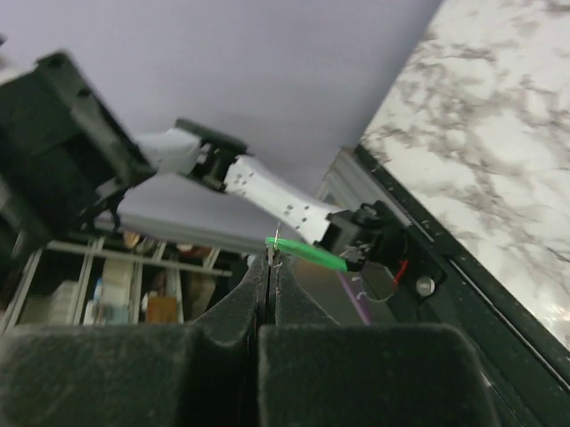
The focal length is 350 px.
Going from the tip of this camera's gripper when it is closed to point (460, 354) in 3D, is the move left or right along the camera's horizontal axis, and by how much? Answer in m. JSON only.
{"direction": "right", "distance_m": 0.022}

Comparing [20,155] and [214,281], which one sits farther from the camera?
[214,281]

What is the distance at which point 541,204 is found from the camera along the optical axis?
405 millimetres

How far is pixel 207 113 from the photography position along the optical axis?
654mm

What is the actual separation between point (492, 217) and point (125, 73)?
23.67 inches

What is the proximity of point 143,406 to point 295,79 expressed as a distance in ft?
2.260

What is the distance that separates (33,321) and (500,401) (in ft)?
8.168

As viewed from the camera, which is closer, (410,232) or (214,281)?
(410,232)

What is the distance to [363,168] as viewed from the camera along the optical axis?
71.5 cm

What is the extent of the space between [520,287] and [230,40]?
56.4 centimetres

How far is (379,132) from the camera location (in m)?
0.685

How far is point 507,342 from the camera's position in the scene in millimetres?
406

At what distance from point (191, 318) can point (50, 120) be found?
9.080 feet

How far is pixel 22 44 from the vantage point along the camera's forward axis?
0.516 meters

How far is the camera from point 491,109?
0.486m

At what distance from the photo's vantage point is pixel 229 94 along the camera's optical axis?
645 mm

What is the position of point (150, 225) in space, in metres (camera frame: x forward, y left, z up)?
(0.727, 0.285, -0.021)

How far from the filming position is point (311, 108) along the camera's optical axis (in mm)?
705

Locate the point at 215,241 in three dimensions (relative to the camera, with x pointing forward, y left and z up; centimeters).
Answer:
(79.7, 16.3, -5.9)

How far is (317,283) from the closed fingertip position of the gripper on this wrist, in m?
0.626

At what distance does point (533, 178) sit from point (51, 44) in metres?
0.700

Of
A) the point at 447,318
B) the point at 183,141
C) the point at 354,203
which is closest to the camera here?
the point at 447,318

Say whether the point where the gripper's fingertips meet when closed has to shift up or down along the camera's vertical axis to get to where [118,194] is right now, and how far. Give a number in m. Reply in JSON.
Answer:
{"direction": "up", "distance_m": 0.035}

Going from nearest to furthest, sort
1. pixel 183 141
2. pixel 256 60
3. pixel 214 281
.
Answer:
pixel 183 141
pixel 256 60
pixel 214 281

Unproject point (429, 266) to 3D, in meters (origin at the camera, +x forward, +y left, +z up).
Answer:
(0.514, -0.210, -0.075)

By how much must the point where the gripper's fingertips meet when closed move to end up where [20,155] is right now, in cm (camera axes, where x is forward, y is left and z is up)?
(6.7, 16.1, 5.7)
